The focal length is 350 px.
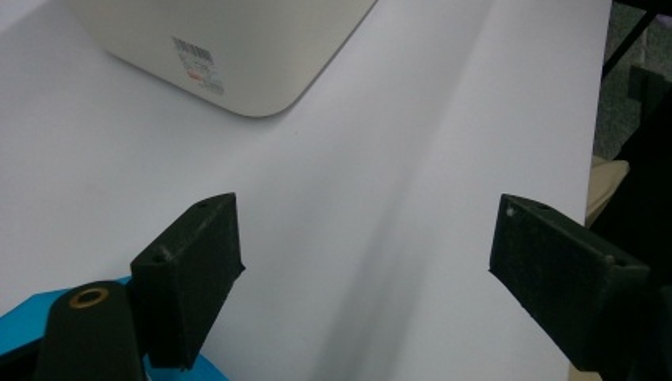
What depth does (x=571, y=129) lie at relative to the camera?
0.247m

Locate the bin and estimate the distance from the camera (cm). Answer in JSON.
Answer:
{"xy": [238, 48], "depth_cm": 17.4}

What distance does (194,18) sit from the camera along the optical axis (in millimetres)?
167

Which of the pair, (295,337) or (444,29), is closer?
(295,337)

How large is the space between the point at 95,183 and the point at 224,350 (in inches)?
5.06

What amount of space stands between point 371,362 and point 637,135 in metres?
0.525

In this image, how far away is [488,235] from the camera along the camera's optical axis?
0.208 metres

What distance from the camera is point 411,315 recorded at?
0.606 ft

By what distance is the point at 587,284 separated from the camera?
70mm

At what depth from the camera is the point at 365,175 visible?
0.728 ft

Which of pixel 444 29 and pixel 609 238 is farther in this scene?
pixel 609 238

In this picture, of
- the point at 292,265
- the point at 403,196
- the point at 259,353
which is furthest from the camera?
the point at 403,196

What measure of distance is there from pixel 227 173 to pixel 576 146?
0.786 ft

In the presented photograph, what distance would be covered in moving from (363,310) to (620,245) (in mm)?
281

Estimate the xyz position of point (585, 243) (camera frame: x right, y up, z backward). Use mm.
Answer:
(52, -11, -71)

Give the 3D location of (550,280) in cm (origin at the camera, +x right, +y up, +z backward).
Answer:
(5.0, -2.1, -7.9)

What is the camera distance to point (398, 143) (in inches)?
9.22

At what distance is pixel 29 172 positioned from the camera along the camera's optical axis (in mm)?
209
